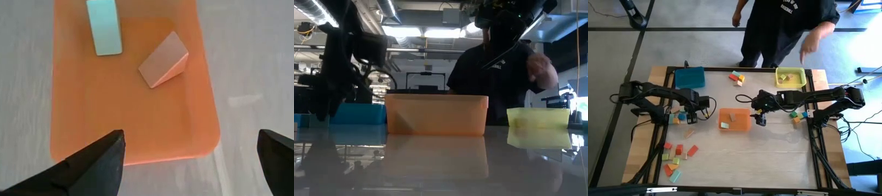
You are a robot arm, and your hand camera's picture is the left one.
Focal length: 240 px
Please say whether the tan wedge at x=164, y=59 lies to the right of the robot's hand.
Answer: No
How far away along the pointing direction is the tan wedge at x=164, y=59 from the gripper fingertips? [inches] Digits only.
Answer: 5.9
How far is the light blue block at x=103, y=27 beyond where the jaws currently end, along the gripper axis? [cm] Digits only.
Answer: 16.8
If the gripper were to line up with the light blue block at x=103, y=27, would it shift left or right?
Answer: left
